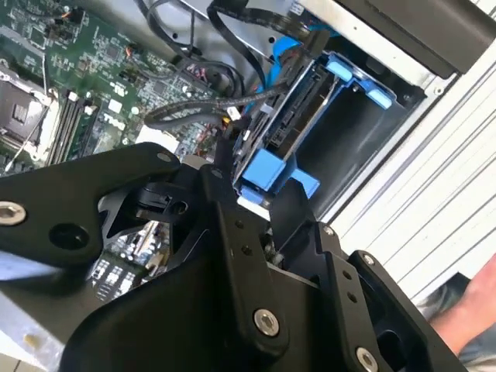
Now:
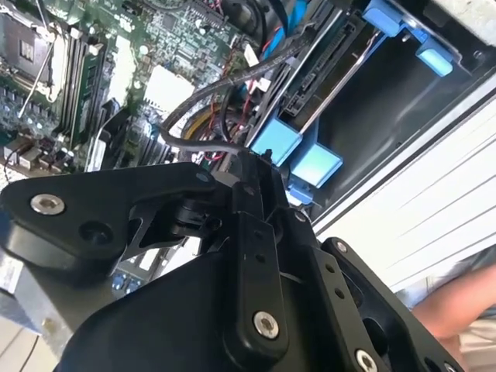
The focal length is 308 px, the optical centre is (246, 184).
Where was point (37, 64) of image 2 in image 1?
[28, 125]
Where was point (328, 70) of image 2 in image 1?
[303, 109]
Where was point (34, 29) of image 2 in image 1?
[32, 94]
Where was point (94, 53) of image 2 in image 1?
[89, 112]
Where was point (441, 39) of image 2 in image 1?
[381, 84]
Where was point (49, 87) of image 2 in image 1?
[36, 146]
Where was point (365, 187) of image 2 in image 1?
[340, 203]
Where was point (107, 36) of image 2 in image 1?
[101, 99]
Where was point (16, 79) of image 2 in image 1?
[3, 139]
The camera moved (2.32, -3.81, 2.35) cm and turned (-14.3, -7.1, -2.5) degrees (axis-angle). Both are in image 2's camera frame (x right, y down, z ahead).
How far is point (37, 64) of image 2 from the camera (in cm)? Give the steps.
Match in image 1: (28, 125)
Lens distortion: small
Corrected for the turn = (28, 125) rotated by (14.3, 7.1, 2.5) degrees = (70, 39)
Shift in x = 70 - 37 = 33 px
Pixels from centre = 70 - 246 = -176 px
Depth = (focal length * move right - pixels from centre * move ahead) / shift = (308 * 2.32 - (-176) * 2.35) / 33 = (714.56 - (-413.6)) / 33 = 1128.16 / 33 = 34.2 cm
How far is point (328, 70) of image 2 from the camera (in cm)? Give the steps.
Match in image 1: (303, 109)
Lens distortion: small
Corrected for the turn = (303, 109) rotated by (14.3, 7.1, 2.5) degrees = (357, 20)
Shift in y = 20 - 70 = -50 px
Pixels from centre = 20 - 184 = -164 px
Depth = (focal length * move down - pixels from centre * move ahead) / shift = (308 * (-3.81) - (-164) * 2.35) / (-50) = (-1173.48 - (-385.4)) / (-50) = -788.08 / (-50) = 15.8 cm
